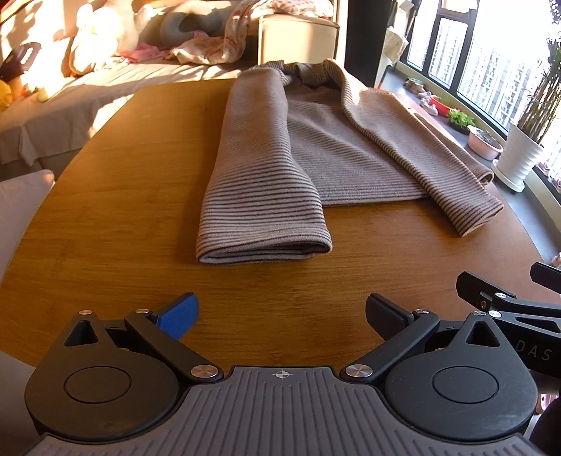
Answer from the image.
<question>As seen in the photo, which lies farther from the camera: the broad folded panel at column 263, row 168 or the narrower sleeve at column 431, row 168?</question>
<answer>The narrower sleeve.</answer>
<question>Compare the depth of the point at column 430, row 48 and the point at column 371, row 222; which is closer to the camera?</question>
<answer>The point at column 371, row 222.</answer>
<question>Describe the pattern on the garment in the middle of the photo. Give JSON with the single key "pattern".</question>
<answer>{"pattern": "thin stripes"}</answer>
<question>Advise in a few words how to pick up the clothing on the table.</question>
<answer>Pinch the fabric gently and lift slowly.</answer>
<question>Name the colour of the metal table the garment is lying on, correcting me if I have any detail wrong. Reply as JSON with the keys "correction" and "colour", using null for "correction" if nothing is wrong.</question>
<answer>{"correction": "The table looks wooden, not metal", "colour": "brown"}</answer>
